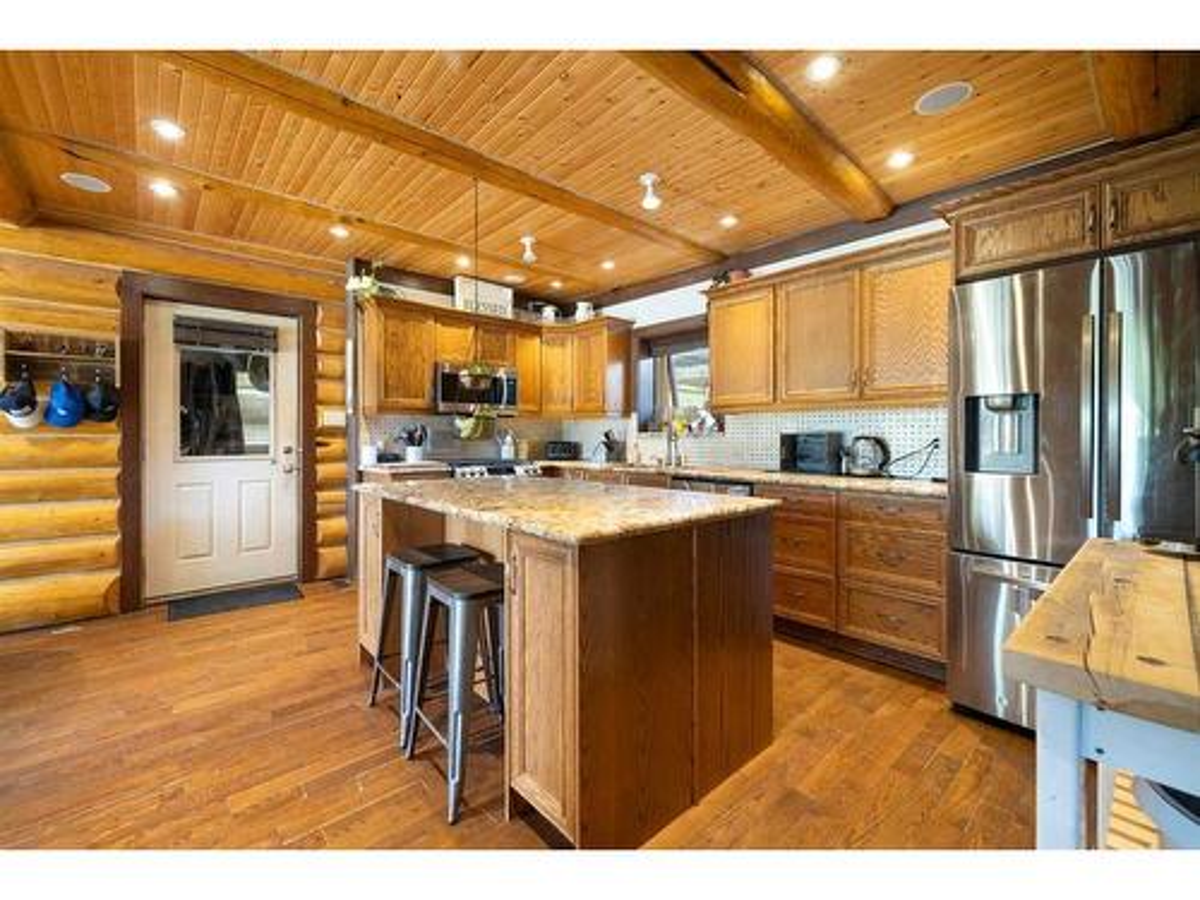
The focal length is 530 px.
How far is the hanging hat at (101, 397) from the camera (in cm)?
344.9
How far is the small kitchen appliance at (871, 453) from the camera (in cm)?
336.9
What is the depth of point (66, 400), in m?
3.311
